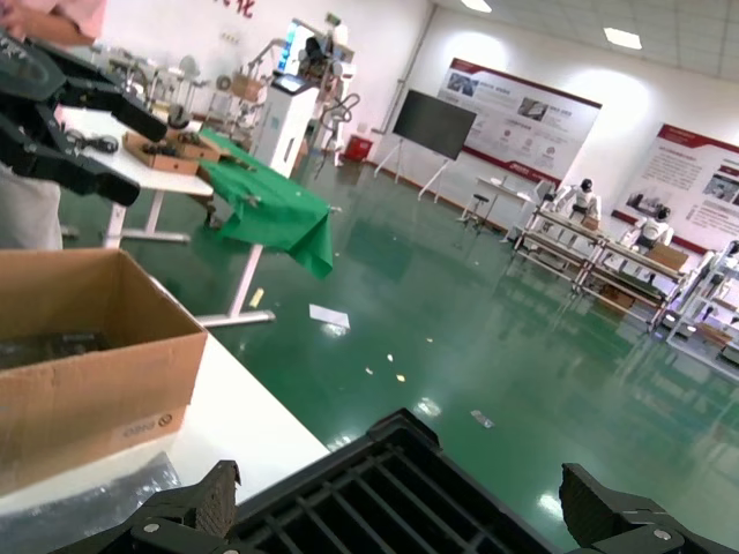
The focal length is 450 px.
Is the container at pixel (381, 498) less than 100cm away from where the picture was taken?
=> yes
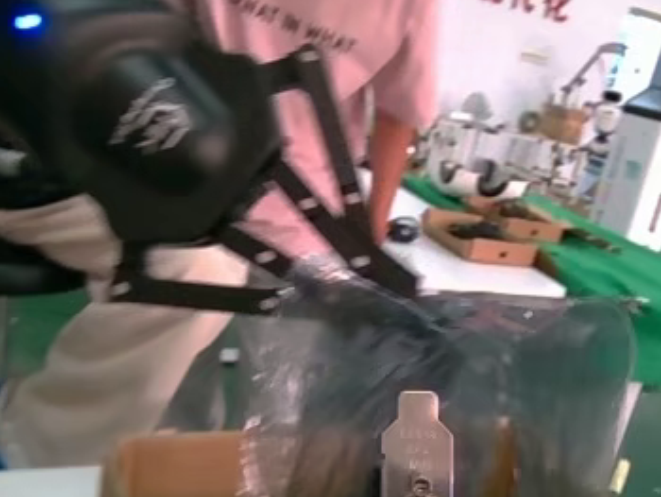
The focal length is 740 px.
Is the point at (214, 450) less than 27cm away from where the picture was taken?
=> no
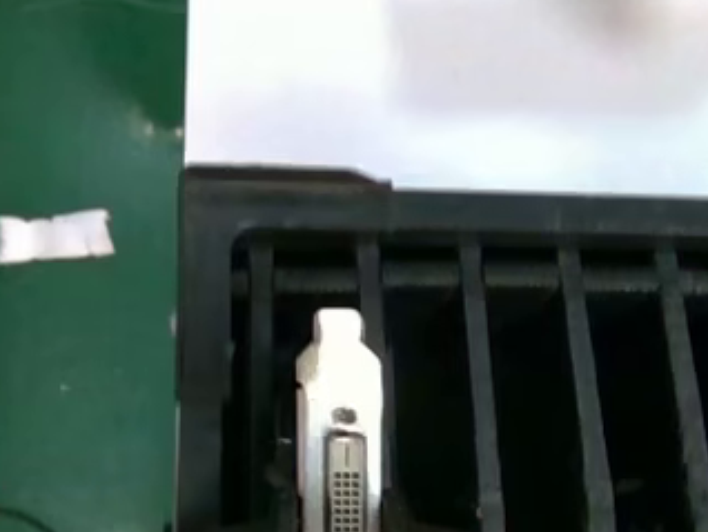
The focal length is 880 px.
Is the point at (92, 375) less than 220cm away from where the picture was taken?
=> yes
